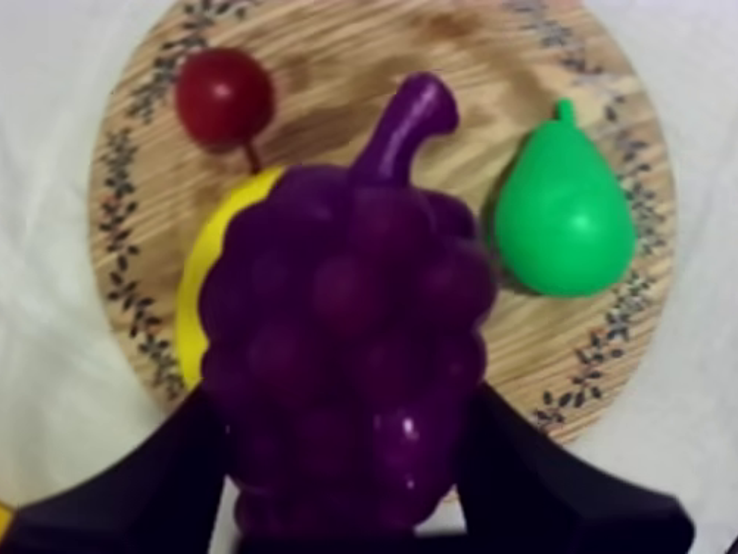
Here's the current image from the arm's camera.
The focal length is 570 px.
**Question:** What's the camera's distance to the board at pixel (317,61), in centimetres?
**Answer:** Approximately 28.9 centimetres

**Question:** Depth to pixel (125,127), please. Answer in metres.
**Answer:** Approximately 0.294 metres

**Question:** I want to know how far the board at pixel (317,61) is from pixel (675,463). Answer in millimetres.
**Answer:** Approximately 318 millimetres

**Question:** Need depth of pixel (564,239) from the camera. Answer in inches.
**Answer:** Approximately 9.2 inches

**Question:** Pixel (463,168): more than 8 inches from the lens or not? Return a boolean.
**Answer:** True

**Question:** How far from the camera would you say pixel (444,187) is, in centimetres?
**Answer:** Approximately 29.5 centimetres

